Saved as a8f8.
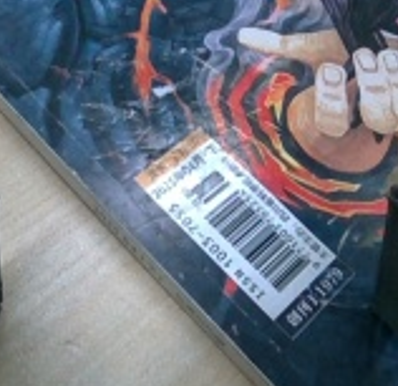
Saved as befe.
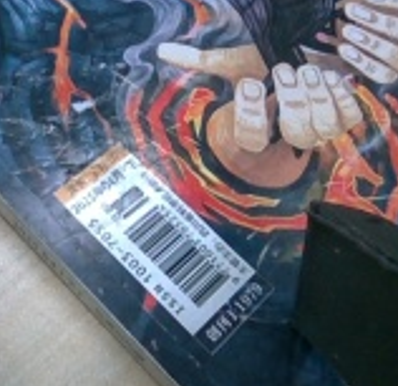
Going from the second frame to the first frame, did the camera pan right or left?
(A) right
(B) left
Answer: B
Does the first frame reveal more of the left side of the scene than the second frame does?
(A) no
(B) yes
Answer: B
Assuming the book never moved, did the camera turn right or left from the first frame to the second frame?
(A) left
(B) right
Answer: B
